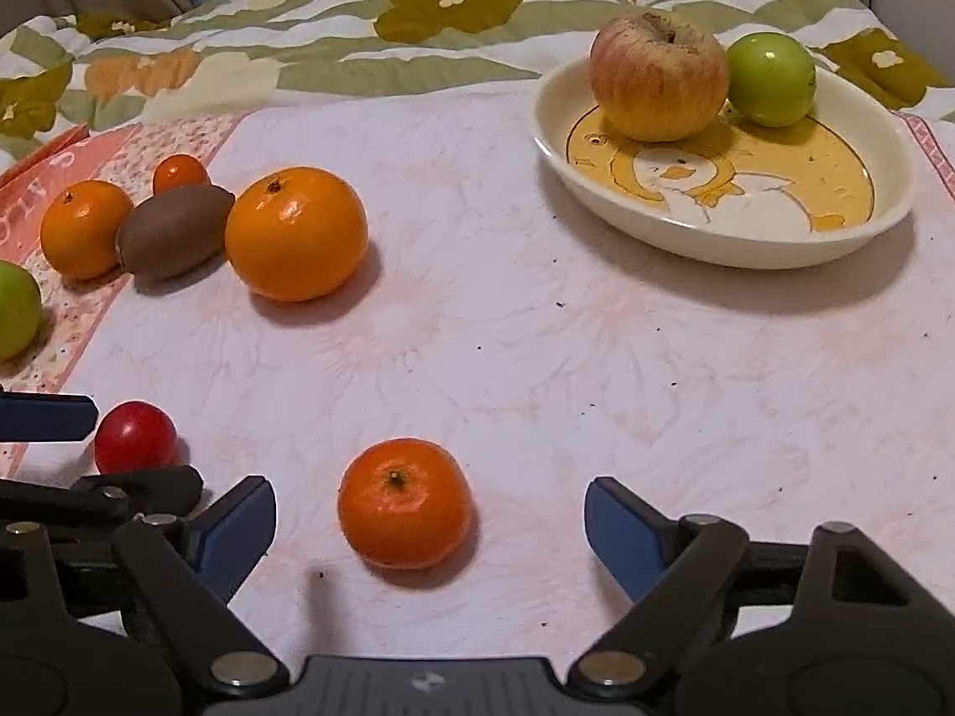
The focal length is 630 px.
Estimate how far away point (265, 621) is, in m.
0.174
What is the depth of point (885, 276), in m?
0.221
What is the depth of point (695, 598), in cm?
7.1
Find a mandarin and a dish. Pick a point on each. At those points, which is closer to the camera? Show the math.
Mandarin: pixel (404, 505), depth ≈ 16.5 cm
Dish: pixel (727, 241), depth ≈ 20.7 cm
Compare the depths: 16.5 < 20.7
Closer: mandarin
